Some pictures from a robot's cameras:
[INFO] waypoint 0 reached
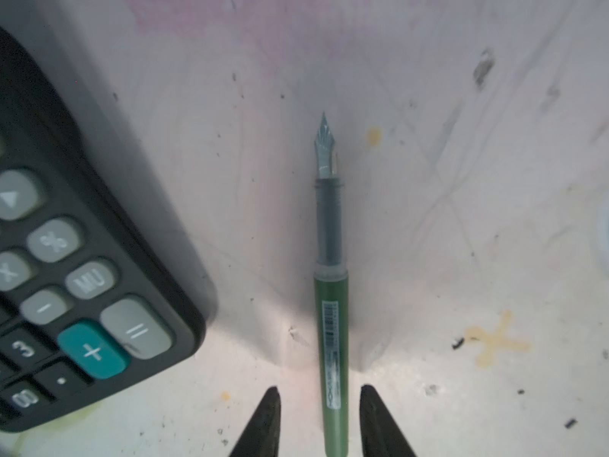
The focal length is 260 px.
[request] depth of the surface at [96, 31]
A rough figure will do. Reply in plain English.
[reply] Approximately 86 mm.
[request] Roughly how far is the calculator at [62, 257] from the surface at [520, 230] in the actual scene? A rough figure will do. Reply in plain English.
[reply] About 148 mm.
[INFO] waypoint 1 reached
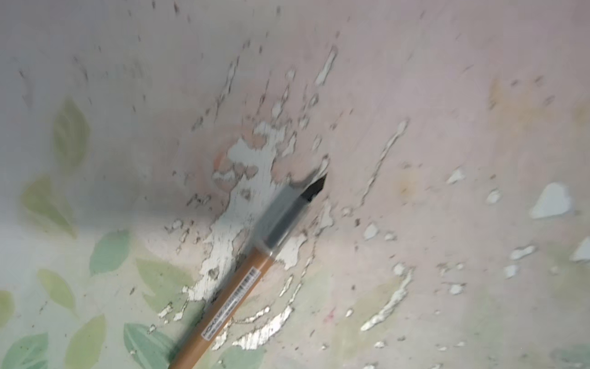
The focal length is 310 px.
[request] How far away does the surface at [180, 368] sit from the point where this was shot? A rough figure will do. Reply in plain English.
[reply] The surface at [180, 368] sits about 142 mm away.
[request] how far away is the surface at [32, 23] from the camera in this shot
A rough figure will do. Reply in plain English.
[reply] Maybe 122 mm.
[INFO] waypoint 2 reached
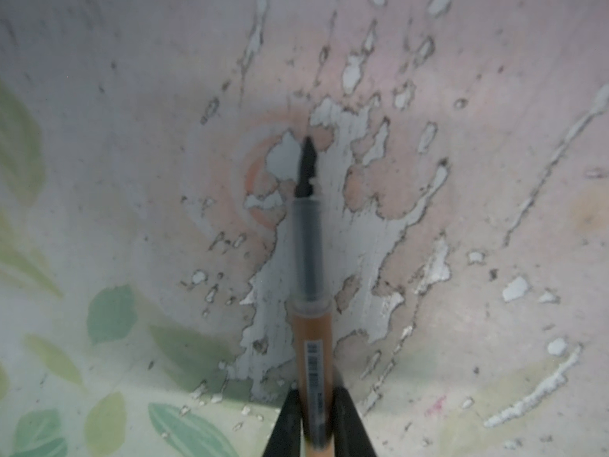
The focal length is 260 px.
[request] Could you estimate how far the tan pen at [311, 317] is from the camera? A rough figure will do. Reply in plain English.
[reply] 78 mm or so.
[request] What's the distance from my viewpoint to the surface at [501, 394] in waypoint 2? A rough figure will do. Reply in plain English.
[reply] 83 mm.
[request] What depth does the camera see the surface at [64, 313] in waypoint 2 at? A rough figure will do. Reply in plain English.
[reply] Looks like 93 mm.
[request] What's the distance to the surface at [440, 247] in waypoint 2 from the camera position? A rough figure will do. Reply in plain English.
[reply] Approximately 73 mm.
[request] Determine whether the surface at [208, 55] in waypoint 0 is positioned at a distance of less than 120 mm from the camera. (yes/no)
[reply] Yes
